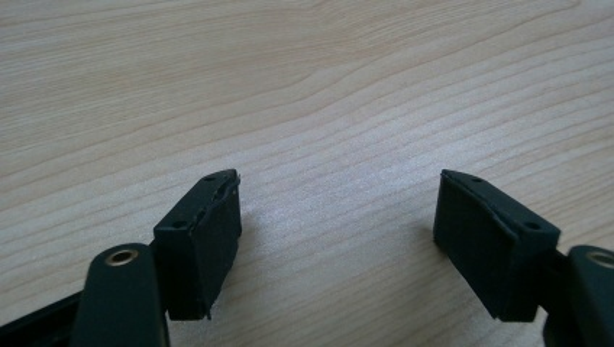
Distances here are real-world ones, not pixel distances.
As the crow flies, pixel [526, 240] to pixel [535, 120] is 9.2 cm.
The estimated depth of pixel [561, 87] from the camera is 13.9 cm.
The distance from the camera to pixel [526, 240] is 6.2 cm.
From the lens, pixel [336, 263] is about 10.2 cm away.
